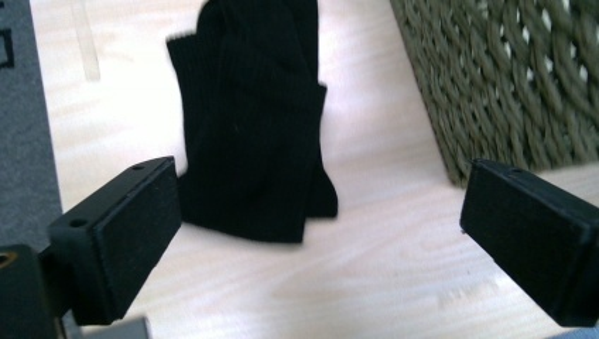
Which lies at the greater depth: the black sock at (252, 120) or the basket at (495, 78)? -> It would be the black sock.
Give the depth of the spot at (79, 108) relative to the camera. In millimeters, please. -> 197 mm.
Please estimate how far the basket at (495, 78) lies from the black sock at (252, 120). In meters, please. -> roughly 0.135 m
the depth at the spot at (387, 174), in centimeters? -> 19.7 cm, roughly.
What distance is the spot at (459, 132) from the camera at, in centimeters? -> The camera is 17.7 cm from the spot at (459, 132).
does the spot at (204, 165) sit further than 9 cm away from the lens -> Yes
